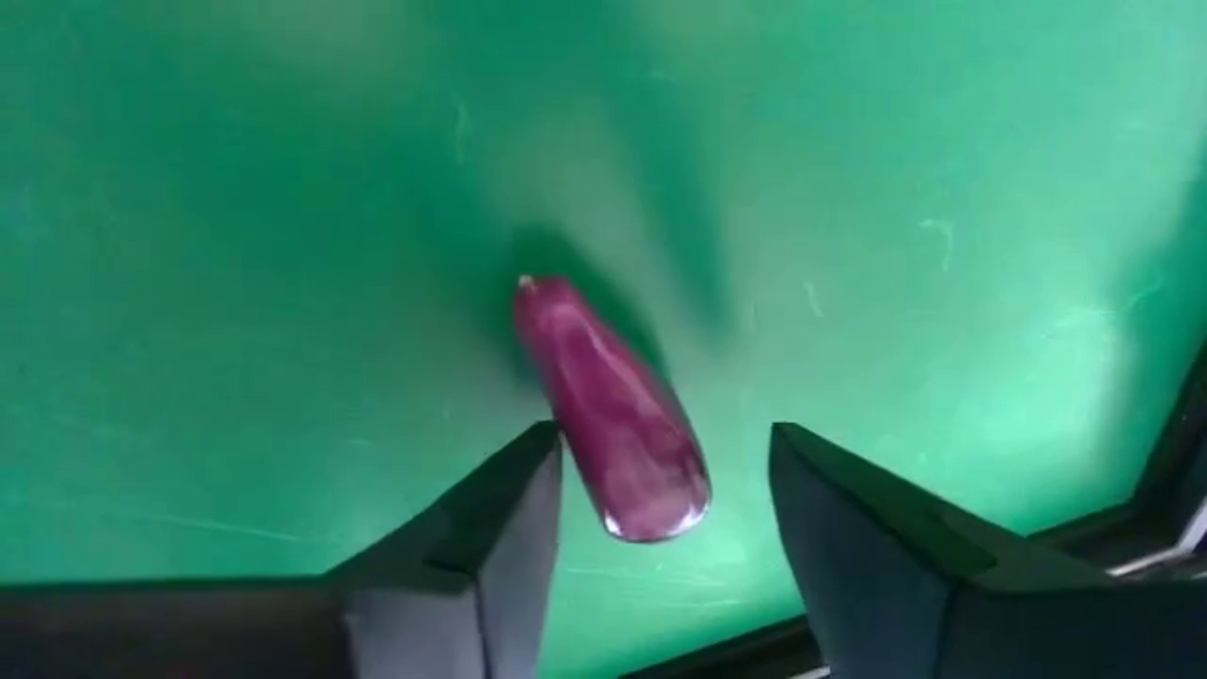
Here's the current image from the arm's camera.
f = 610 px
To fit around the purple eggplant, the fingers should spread 18 millimetres.
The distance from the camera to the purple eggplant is 94 millimetres.
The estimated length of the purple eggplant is 49 millimetres.
